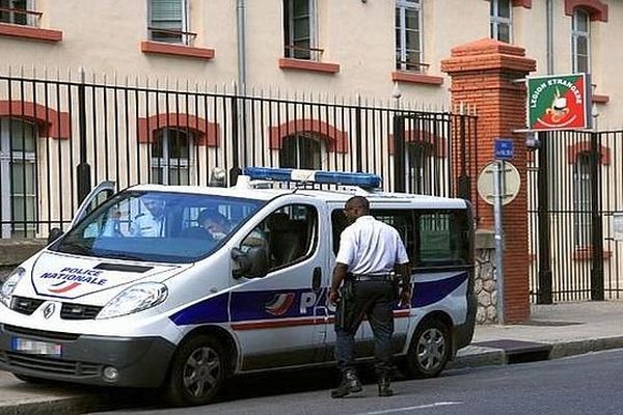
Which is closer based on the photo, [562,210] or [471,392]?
[471,392]

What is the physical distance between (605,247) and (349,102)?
7.50m

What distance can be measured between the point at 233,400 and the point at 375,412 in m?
1.54

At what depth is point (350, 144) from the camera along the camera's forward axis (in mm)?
19688

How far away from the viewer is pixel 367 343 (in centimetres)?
1267

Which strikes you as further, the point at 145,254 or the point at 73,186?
the point at 73,186

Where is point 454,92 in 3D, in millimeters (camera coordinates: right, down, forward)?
(2179, -1751, 20312)

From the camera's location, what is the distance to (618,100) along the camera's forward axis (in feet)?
97.1

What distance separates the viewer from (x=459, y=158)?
19688 mm

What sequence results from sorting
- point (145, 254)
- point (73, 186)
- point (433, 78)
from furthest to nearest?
point (433, 78)
point (73, 186)
point (145, 254)

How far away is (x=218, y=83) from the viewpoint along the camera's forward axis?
20984 mm

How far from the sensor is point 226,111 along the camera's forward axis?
19172 mm

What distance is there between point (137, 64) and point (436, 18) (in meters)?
7.22

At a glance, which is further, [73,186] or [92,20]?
[92,20]

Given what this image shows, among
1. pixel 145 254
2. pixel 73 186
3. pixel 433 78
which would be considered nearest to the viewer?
pixel 145 254

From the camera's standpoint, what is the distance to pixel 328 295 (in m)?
12.0

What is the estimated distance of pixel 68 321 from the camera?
10617 mm

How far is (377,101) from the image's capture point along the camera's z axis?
23531 millimetres

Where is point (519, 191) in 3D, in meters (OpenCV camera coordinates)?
(3.07, -0.24, 19.64)

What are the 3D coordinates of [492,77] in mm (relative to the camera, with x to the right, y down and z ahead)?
(2696, -1939, 19797)

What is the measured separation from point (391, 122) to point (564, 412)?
927 cm

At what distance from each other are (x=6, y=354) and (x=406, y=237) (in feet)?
14.0

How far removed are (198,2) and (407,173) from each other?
14.7ft
